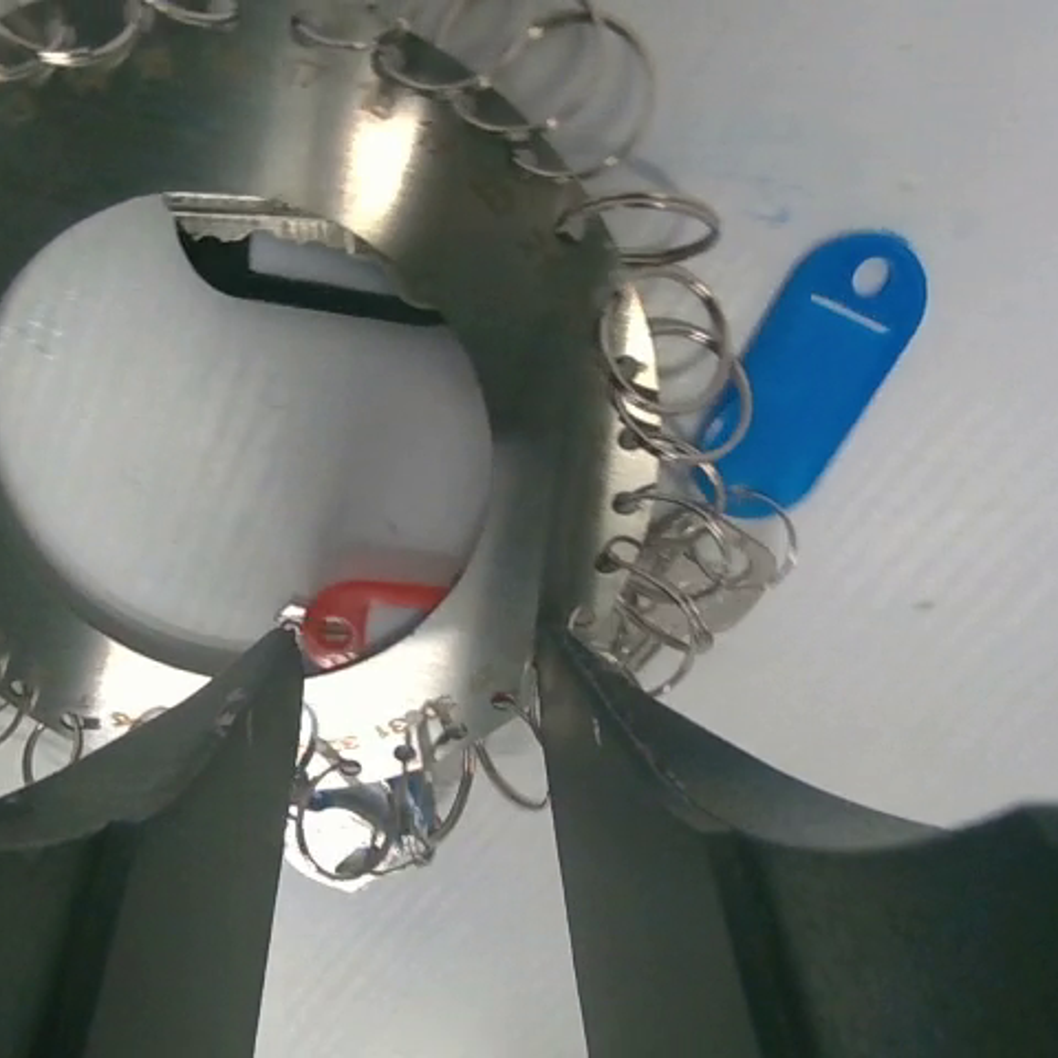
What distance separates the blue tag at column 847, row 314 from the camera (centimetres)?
Approximately 13.5 cm
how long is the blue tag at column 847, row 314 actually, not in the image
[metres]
Approximately 0.045 m
